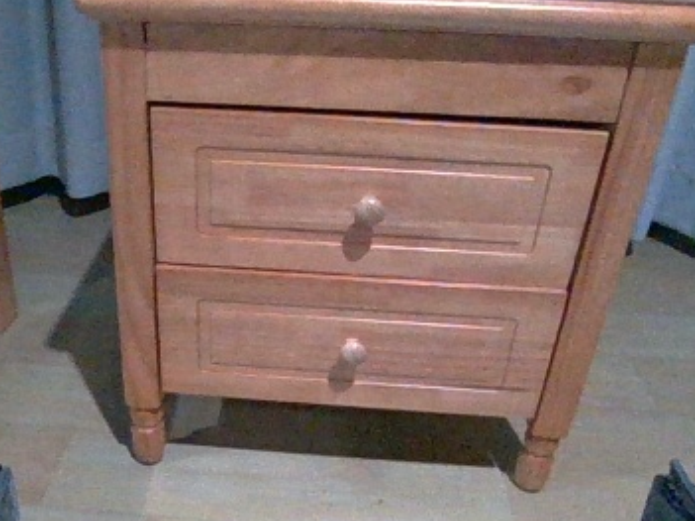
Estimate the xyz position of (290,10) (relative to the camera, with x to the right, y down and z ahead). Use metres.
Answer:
(-0.042, -0.177, 0.582)

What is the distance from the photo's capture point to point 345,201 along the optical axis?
2.164ft

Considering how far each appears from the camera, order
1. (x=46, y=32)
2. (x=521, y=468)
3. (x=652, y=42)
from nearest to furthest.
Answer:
(x=652, y=42), (x=521, y=468), (x=46, y=32)

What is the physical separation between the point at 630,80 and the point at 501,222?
5.49 inches

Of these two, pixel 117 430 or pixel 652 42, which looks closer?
pixel 652 42

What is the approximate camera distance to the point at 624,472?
2.810 ft

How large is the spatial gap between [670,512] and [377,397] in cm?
64.4

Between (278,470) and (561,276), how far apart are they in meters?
0.35

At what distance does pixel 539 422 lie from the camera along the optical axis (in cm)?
75.0

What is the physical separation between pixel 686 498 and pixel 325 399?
0.65 m

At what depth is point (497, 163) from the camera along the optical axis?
0.65m

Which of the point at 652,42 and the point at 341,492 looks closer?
the point at 652,42

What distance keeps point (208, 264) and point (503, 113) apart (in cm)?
26.9

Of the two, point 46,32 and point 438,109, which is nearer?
point 438,109

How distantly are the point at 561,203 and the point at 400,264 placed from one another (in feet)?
0.45

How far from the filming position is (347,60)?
606 millimetres

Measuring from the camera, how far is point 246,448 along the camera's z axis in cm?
84.7

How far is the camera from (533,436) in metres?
0.76

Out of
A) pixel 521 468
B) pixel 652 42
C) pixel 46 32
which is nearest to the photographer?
pixel 652 42

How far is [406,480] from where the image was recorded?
82.0 cm

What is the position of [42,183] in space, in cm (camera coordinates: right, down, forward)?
(-53.9, -13.8, 136.4)

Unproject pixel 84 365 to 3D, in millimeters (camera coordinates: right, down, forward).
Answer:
(-330, 131, 957)

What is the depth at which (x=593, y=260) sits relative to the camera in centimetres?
67.3
